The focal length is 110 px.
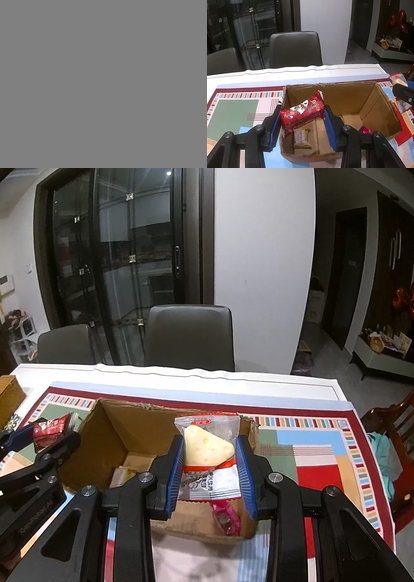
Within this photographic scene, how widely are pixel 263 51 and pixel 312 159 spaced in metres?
1.445

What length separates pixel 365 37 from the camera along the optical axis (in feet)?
7.703

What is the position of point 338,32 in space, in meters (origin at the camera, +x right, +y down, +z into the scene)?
(0.343, -0.597, 1.150)

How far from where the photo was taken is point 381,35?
188.9cm

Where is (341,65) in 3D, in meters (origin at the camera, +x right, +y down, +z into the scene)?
(0.172, -0.100, 0.573)

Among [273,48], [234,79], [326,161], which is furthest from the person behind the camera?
[273,48]

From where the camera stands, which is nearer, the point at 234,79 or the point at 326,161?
the point at 326,161

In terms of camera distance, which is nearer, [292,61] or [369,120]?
[369,120]

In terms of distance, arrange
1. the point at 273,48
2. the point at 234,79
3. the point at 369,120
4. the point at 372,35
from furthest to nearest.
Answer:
the point at 372,35 → the point at 273,48 → the point at 234,79 → the point at 369,120

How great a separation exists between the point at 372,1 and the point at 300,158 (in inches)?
113.68

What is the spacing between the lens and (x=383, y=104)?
0.213m

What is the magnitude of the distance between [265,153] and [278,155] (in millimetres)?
38

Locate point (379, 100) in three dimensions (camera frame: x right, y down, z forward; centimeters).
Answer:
(17.4, 4.4, 23.1)

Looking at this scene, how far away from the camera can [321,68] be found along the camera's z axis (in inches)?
21.61

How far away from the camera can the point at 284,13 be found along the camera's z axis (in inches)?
39.71

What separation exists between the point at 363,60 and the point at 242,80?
87.84 inches

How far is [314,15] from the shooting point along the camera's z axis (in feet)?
3.233

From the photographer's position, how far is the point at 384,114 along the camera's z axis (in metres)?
0.209

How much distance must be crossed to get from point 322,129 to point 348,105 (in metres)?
0.102

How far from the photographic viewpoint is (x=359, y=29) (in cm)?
257.5

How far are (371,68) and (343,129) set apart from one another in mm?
610

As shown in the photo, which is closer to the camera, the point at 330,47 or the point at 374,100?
the point at 374,100

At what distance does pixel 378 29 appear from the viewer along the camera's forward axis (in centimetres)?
179.7
